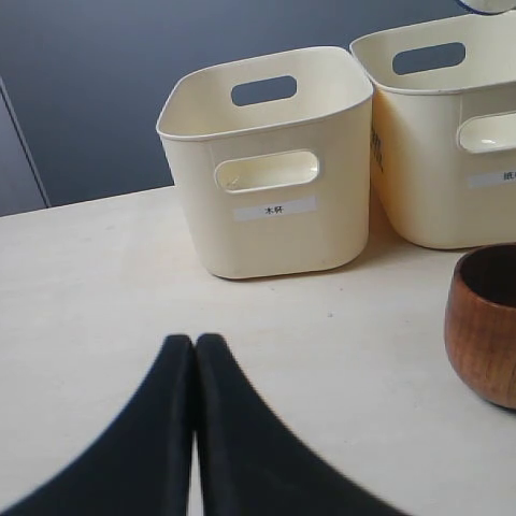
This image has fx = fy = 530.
Operator: What side-to-side motion aligns the claw with the small white label @ <302, 204>? (in inches)
Robot: Right: 3.8 inches
Operator: Relative to my fingertips, how far to the side is the wooden cup @ <488, 314>? (in inches)
Robot: Right: 6.4 inches
Operator: remaining end effector advance to the small white label @ <302, 204>? (in inches)
Robot: 13.1 inches
Operator: How far ahead of your fingertips is the wooden cup @ <488, 314>, counting only the way the gripper faces? (in inches)
Robot: 6.2 inches
